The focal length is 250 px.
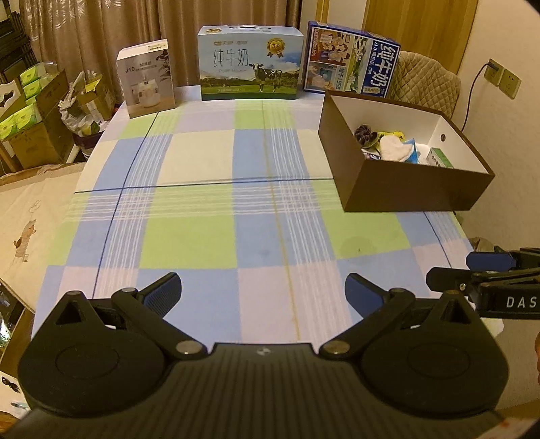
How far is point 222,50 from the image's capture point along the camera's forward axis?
1.773 ft

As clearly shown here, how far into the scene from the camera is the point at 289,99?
26.66 inches

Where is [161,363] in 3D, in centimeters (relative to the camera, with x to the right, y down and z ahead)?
(-2.5, 3.7, 5.1)

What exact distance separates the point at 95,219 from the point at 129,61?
1.280 feet

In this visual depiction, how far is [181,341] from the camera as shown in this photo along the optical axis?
0.062 meters

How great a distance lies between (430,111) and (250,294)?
1.993 feet

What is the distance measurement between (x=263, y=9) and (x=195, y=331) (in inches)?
62.81

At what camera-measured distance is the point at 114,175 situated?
1.495 ft

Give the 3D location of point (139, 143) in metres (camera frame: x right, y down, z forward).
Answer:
(-0.290, -0.166, 0.521)

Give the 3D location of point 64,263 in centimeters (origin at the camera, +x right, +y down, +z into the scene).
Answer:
(-33.6, 8.2, 32.3)

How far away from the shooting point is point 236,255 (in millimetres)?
362

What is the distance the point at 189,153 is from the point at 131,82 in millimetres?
273

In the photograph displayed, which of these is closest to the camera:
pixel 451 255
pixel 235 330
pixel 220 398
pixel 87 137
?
pixel 220 398

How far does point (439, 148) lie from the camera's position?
1.757 feet

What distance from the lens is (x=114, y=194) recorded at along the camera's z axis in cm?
42.4

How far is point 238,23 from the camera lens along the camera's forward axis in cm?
119.0

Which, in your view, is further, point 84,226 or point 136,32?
point 136,32

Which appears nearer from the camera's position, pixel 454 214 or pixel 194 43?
pixel 454 214

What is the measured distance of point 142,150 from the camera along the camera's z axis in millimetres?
506

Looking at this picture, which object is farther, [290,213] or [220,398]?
[290,213]

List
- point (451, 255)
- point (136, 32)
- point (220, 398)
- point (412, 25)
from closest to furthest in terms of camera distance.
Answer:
point (220, 398), point (451, 255), point (412, 25), point (136, 32)

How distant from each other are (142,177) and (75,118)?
0.871m

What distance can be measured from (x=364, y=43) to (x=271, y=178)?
0.521 metres
